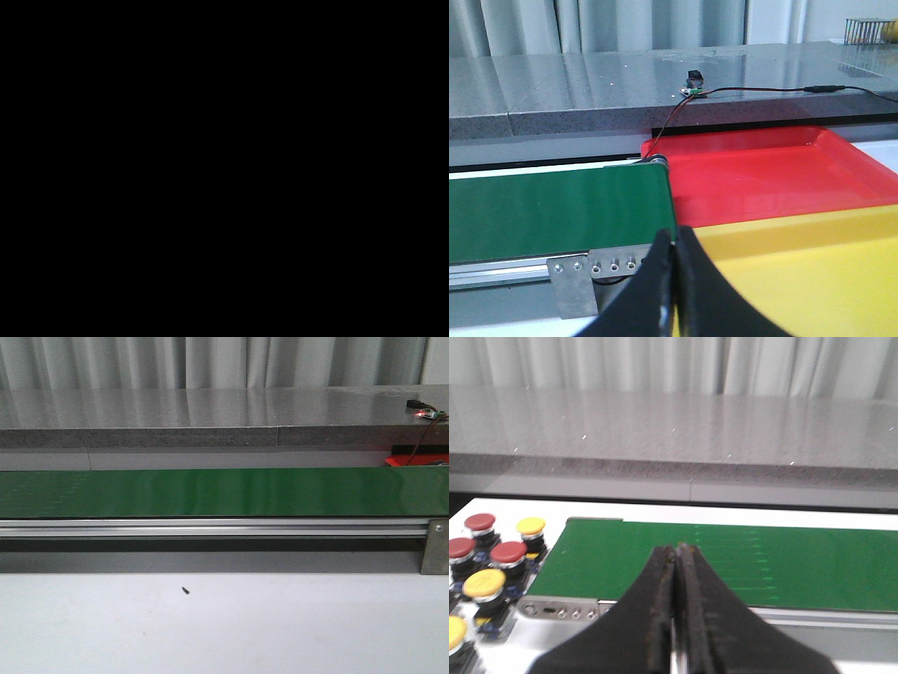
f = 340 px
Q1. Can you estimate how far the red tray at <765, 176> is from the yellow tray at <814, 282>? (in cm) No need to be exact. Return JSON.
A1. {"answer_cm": 21}

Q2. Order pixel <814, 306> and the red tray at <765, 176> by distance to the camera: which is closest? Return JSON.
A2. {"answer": "pixel <814, 306>"}

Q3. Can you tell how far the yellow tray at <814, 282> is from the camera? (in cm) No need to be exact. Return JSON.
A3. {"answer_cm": 34}

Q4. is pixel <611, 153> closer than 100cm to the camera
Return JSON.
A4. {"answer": true}

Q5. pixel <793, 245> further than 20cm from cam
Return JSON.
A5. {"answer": true}

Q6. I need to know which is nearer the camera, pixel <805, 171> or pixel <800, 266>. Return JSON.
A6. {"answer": "pixel <800, 266>"}

